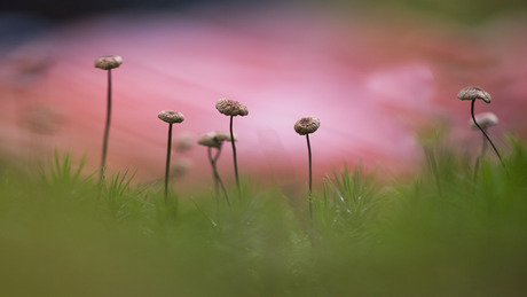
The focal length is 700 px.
The surface at (118, 240) has a depth from the camera of 7 inches.
Between the surface at (33, 132) and the tall thin mushroom at (108, 67), the one that comes first in depth is the tall thin mushroom at (108, 67).
Along the camera's viewing axis, the surface at (368, 208) is 8 inches out.
The range from the camera to the surface at (60, 182) is 8 inches.
The 3D distance between the surface at (118, 240) and the tall thin mushroom at (108, 67) comes to 3 inches.
